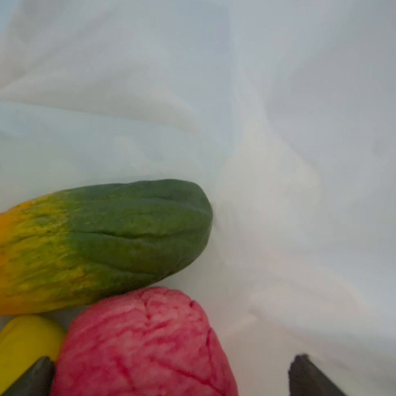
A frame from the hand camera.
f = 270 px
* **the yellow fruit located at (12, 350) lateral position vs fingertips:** left by 6 cm
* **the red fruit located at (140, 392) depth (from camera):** 8 cm
